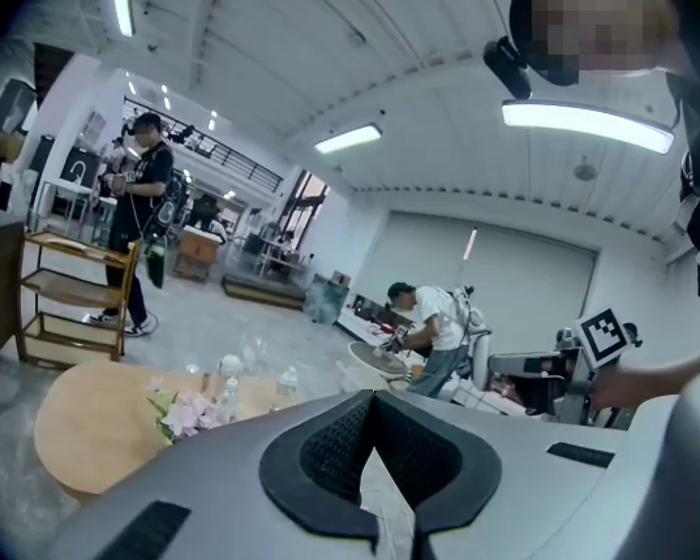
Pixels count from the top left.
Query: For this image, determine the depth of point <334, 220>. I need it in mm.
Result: 4645 millimeters
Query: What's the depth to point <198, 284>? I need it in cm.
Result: 271.5 centimeters
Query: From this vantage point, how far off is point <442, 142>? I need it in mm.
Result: 1896 millimeters
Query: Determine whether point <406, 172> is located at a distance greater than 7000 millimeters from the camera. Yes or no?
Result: No
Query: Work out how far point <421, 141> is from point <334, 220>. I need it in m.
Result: 2.880 meters
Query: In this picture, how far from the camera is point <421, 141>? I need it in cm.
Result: 204.7 centimeters
